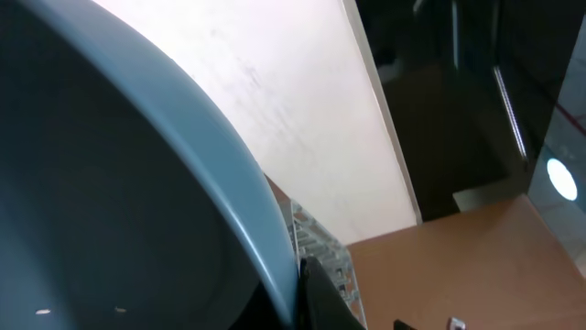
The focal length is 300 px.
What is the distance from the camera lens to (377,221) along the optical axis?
1194 mm

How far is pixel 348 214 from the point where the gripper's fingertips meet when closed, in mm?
1060

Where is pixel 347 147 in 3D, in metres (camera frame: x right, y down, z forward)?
(0.143, -0.050, 0.814)

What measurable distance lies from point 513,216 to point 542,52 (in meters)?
0.675

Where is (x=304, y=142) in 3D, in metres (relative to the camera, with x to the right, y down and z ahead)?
(0.024, -0.060, 0.780)

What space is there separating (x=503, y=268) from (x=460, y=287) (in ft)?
0.524

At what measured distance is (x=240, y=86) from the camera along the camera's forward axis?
62.2cm

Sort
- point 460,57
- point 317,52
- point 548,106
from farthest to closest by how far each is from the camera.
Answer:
point 548,106, point 460,57, point 317,52

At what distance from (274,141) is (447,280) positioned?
84.3 cm

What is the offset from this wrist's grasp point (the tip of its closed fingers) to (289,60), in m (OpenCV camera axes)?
(-0.010, -0.240, 0.493)

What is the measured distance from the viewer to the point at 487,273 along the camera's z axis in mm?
1043

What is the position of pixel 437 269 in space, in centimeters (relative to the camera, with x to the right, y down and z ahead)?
(53.8, 39.5, 112.0)

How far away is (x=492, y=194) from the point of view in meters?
1.151

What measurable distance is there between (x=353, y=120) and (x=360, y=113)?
2.6 centimetres

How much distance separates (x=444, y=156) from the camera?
0.925 m

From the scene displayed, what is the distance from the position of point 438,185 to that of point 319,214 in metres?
0.436

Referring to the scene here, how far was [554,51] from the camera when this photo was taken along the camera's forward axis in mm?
671

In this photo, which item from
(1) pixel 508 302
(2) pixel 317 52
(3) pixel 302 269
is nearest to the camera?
(3) pixel 302 269

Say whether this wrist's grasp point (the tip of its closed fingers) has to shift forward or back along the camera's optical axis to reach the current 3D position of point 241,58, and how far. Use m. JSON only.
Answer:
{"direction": "forward", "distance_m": 0.477}

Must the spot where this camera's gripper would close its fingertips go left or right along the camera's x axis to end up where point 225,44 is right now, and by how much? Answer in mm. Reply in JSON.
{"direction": "left", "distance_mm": 127}

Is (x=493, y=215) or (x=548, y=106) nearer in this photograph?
(x=548, y=106)

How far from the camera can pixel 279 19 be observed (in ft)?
1.717

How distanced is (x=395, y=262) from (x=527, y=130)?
2.164ft

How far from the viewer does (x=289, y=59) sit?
1.919 ft

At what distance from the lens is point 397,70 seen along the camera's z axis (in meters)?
0.659

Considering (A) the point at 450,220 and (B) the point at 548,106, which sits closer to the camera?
(B) the point at 548,106
